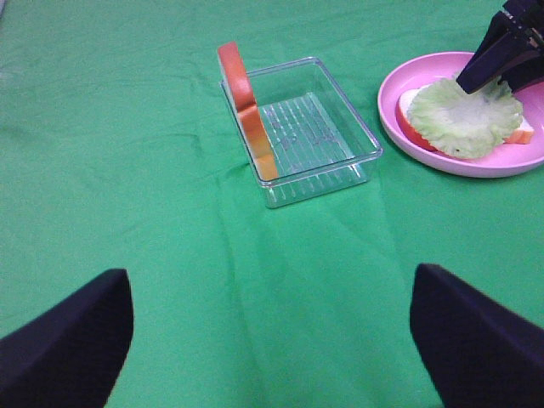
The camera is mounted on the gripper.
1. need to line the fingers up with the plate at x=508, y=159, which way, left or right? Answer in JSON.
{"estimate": "right"}
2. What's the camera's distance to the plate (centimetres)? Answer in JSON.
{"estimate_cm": 46.6}
